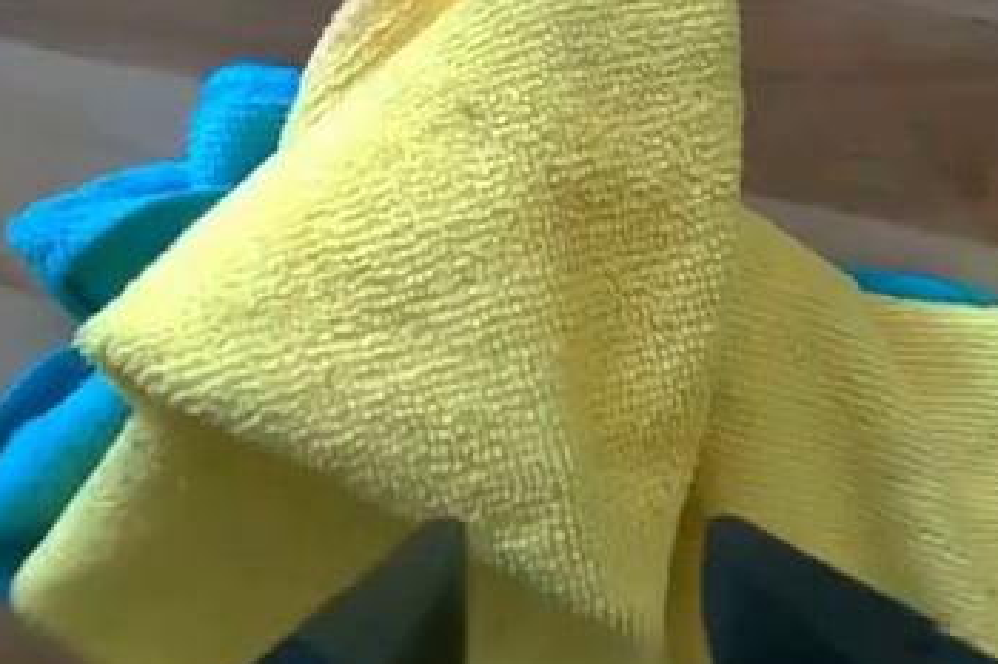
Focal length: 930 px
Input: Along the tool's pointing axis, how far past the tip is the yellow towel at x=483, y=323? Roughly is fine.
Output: 4 cm
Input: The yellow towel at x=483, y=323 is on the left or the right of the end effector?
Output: left
